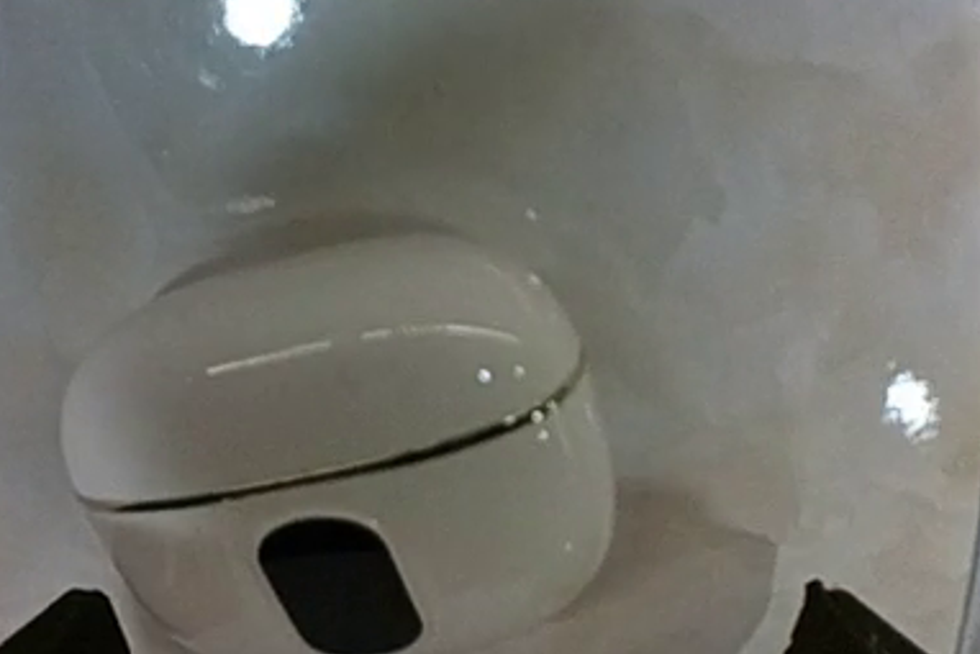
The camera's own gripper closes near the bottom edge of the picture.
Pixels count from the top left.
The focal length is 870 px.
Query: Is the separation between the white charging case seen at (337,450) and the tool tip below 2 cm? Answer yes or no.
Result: no
